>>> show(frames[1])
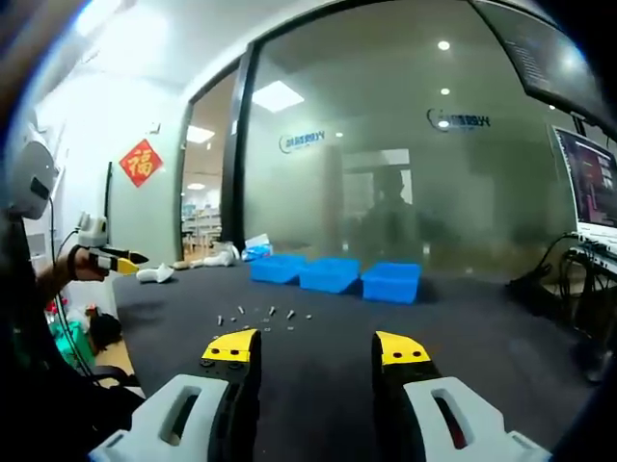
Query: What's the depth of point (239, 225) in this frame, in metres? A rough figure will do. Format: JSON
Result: {"estimate_m": 1.07}
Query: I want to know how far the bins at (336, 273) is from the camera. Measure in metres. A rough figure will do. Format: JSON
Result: {"estimate_m": 0.46}
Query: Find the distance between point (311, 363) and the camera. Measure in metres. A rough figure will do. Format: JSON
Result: {"estimate_m": 0.21}
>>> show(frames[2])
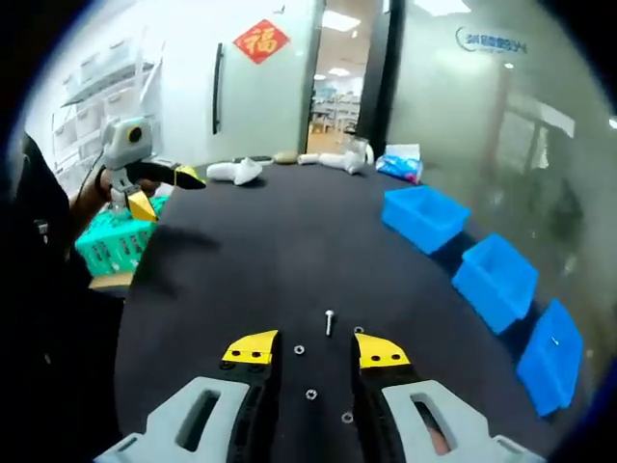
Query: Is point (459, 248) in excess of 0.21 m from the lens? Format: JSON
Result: {"estimate": true}
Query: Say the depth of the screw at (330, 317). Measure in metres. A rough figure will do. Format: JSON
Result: {"estimate_m": 0.18}
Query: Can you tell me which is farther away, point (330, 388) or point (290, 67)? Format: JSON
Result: {"estimate": "point (290, 67)"}
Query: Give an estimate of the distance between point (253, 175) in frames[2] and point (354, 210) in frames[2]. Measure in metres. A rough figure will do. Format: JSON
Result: {"estimate_m": 0.22}
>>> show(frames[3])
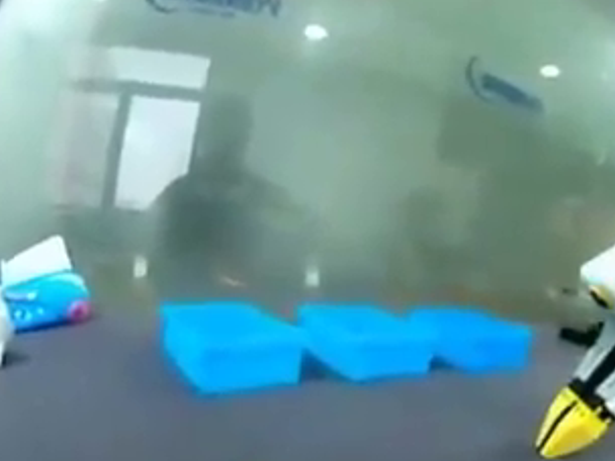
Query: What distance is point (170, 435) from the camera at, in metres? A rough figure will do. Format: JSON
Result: {"estimate_m": 0.31}
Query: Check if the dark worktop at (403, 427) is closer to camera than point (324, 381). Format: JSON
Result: {"estimate": true}
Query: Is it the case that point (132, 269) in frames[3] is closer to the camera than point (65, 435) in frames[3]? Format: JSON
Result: {"estimate": false}
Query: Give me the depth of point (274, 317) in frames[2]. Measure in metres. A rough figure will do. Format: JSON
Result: {"estimate_m": 0.18}
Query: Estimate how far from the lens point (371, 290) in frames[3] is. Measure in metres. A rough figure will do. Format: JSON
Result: {"estimate_m": 0.76}
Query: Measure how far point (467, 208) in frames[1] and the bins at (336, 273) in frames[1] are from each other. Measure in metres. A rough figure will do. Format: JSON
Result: {"estimate_m": 0.47}
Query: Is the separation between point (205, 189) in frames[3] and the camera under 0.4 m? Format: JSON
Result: {"estimate": false}
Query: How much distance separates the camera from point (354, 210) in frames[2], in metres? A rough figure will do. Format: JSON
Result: {"estimate_m": 0.36}
